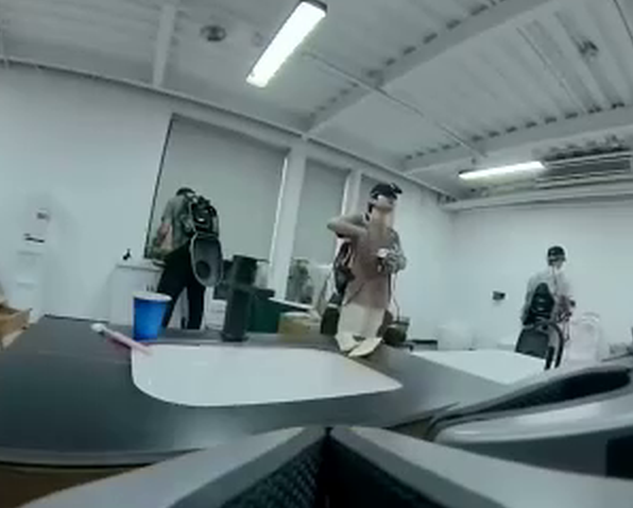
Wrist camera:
**What is the depth value of the spot at pixel <315, 356>? Answer in cm. Leave out the unit.**
64

**What is the depth value of the spot at pixel <500, 15>? Answer in cm. Leave out the unit.**
172

**What is the depth value of the spot at pixel <109, 292>? Answer in cm. Leave out the unit.**
310

**What is the depth value of the spot at pixel <54, 154>? Answer in cm. Leave out the unit.**
279

